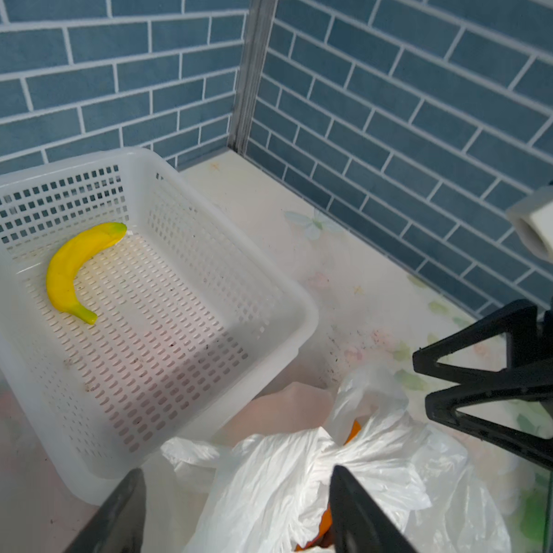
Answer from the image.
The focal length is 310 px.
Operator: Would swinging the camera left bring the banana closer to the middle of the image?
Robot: Yes
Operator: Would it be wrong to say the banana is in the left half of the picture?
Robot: No
